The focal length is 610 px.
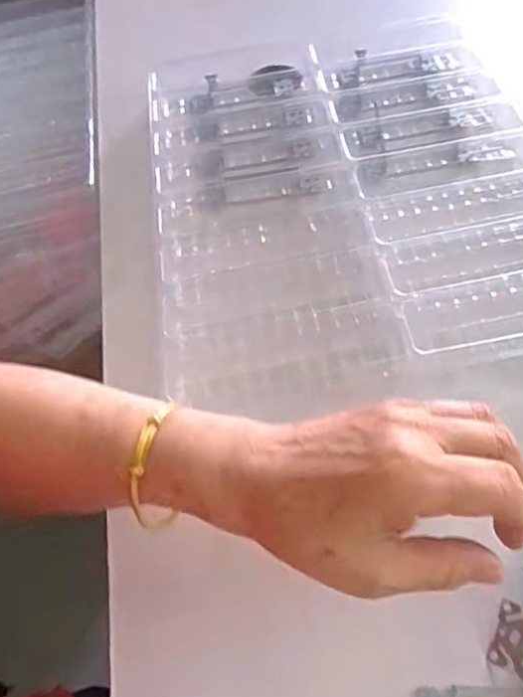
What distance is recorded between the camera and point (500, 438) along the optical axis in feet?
0.887

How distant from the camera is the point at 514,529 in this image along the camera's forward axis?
27.1 cm

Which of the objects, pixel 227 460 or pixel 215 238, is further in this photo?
pixel 215 238

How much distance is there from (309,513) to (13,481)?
0.601 ft

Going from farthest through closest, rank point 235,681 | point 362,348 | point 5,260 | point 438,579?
point 5,260
point 362,348
point 235,681
point 438,579

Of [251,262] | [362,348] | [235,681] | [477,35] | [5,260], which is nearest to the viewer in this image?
[235,681]

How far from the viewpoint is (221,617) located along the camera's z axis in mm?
370

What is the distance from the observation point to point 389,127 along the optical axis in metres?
0.556

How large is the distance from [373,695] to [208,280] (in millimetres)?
313

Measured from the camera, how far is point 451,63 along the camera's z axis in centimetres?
62.0

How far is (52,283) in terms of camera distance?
0.744 meters

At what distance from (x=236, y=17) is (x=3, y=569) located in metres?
0.791

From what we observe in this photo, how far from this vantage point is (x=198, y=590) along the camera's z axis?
37.8cm

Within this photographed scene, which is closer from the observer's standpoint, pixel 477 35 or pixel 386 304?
pixel 386 304

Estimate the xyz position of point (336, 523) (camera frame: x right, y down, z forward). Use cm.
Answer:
(3.4, 7.6, 26.4)

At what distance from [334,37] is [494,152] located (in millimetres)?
495

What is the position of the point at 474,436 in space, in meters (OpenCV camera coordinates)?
(0.098, 0.040, 0.269)

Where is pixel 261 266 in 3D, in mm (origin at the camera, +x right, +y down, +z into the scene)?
(2, -67, 501)

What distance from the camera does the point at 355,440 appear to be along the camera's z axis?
27.1cm

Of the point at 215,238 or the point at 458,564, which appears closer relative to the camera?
the point at 458,564

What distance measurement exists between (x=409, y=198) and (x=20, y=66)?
56.5 cm

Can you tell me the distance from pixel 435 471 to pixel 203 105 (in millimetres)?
499

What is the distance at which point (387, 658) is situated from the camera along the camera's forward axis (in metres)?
0.342
